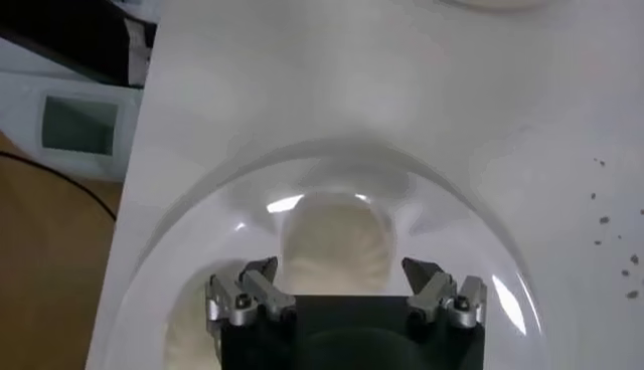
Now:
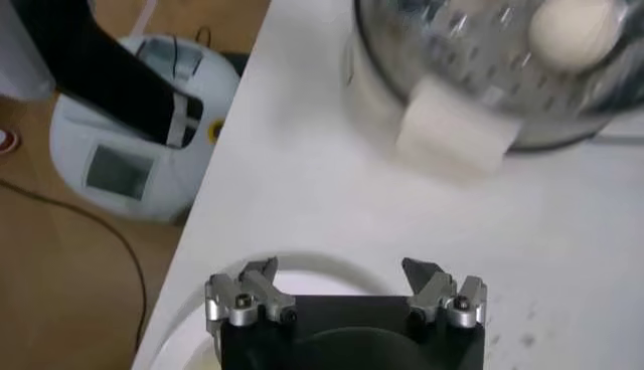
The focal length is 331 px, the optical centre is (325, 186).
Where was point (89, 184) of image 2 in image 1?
[46, 145]
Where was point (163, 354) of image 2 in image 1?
[130, 308]
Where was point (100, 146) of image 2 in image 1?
[48, 98]
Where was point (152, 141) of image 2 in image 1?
[111, 84]
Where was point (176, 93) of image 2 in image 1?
[129, 19]
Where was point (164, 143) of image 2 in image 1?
[126, 84]
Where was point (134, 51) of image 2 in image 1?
out of view
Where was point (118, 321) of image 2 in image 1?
hidden
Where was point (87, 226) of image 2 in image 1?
[64, 201]
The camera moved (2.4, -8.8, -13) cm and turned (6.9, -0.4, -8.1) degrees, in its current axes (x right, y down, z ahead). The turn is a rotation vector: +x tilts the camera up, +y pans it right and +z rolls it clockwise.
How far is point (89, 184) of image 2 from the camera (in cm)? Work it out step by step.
Same point in image 1: (46, 145)
Lens distortion: small
Corrected for the turn = (46, 145) rotated by (-6.9, 0.4, 8.1) degrees = (60, 147)
Parallax in y = 147 - 184 = -37 px
Pixels from centre = 147 - 186 = -39 px
Depth = (focal length * move down - pixels from centre * move ahead) / parallax = (331 * (-8.8) - (-39) * (-13)) / (-37) = (-2912.8 - 507) / (-37) = -3419.8 / (-37) = 92.4 cm
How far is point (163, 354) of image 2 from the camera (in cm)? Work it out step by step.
Same point in image 1: (130, 308)
Lens distortion: small
Corrected for the turn = (130, 308) rotated by (-6.9, 0.4, 8.1) degrees = (105, 324)
Parallax in x = 105 - 163 = -58 px
Pixels from centre = 105 - 325 = -220 px
Depth = (focal length * move right - pixels from centre * move ahead) / parallax = (331 * 2.4 - (-220) * (-13)) / (-58) = (794.4 - 2860) / (-58) = -2065.6 / (-58) = 35.6 cm
